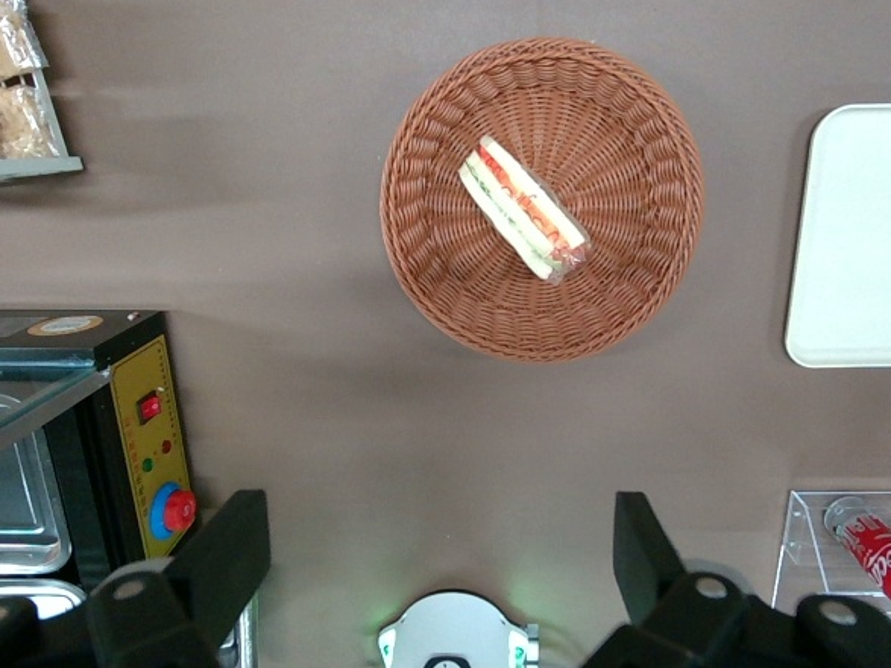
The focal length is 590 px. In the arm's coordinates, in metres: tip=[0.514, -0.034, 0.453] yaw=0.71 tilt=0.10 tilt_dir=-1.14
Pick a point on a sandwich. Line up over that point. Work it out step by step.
Sandwich: at (521, 208)
Going straight down, the gripper lands at: (487, 248)
Gap right in the image ≈ 0.032 m
Gap up in the image ≈ 0.046 m
Image right, in the arm's axes = (cos(yaw), sin(yaw)) = (cos(0.71), sin(0.71)) = (0.758, 0.652)
Image up, in the arm's axes = (-sin(yaw), cos(yaw)) = (-0.652, 0.758)
Move = gap right × image right + gap up × image up = 0.032 × (0.758, 0.652) + 0.046 × (-0.652, 0.758) = (-0.006, 0.056) m
Target = tip + move = (0.514, -0.034) + (-0.006, 0.056) = (0.508, 0.022) m
Distance to move = √((-0.006)² + 0.056²) = 0.056 m
Lined up before moving (within 0.02 m)? 0.056 ≥ 0.02, so no
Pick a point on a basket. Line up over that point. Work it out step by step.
Basket: at (456, 266)
Going straight down, the gripper lands at: (487, 248)
Gap right in the image ≈ -0.031 m
Gap up in the image ≈ -0.018 m
Image right, in the arm's axes = (cos(yaw), sin(yaw)) = (cos(0.71), sin(0.71)) = (0.758, 0.652)
Image up, in the arm's axes = (-sin(yaw), cos(yaw)) = (-0.652, 0.758)
Move = gap right × image right + gap up × image up = -0.031 × (0.758, 0.652) + (-0.018) × (-0.652, 0.758) = (-0.012, -0.034) m
Target = tip + move = (0.514, -0.034) + (-0.012, -0.034) = (0.502, -0.068) m
Distance to move = √((-0.012)² + (-0.034)²) = 0.036 m
Lined up before moving (within 0.02 m)? 0.036 ≥ 0.02, so no
